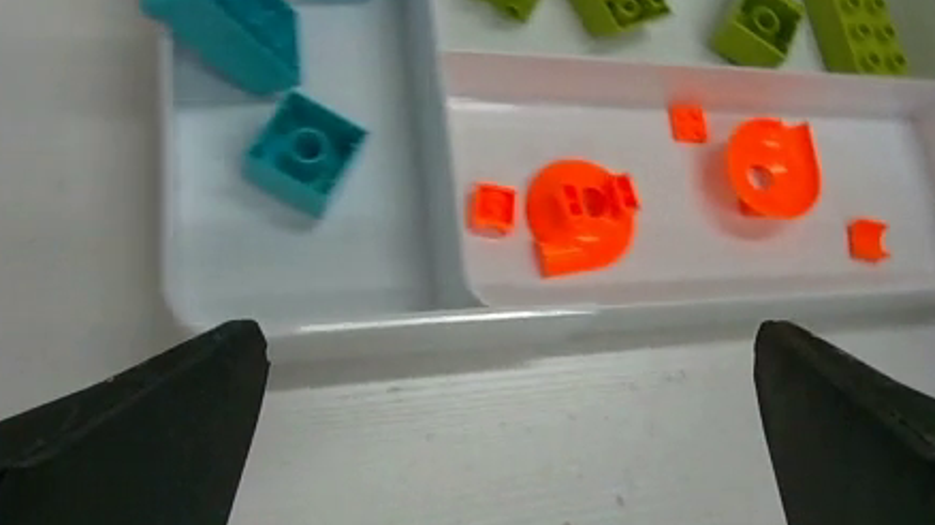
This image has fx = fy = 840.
* **the lime green brick at pixel (x=850, y=18) horizontal side vs hand:** Right.
* **fingers to the lime green brick at pixel (x=850, y=18) forward along the gripper's axis:** 26 cm.
